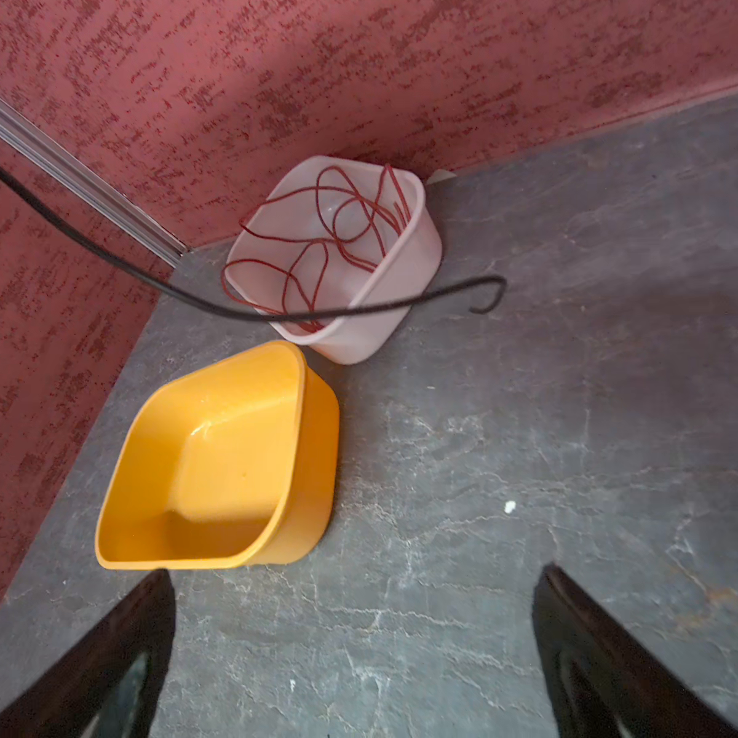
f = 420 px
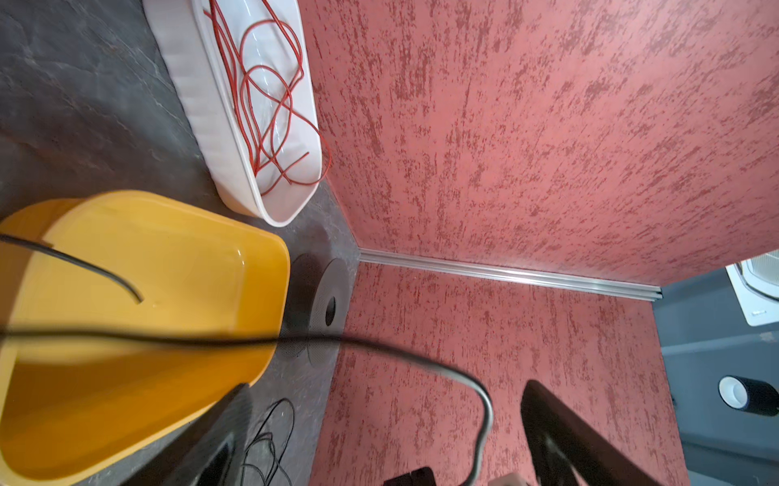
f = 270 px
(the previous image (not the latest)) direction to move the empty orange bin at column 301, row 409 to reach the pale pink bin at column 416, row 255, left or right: right
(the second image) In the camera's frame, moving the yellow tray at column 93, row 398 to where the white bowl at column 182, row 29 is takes 71 mm to the right, 270 mm up and 1 mm back.
